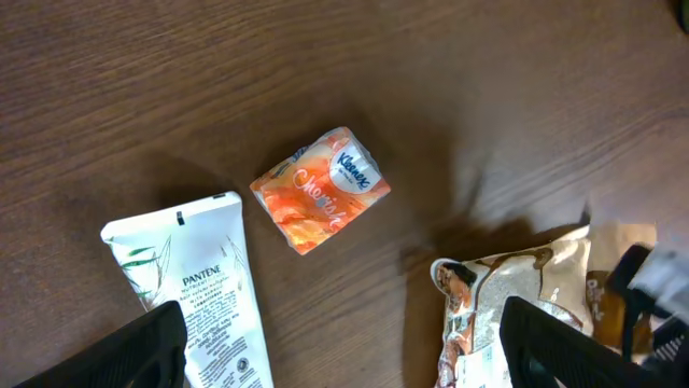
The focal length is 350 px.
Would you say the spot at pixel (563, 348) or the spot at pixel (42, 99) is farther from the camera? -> That's the spot at pixel (42, 99).
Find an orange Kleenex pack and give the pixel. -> (321, 189)
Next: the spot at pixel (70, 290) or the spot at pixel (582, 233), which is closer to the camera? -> The spot at pixel (70, 290) sits closer.
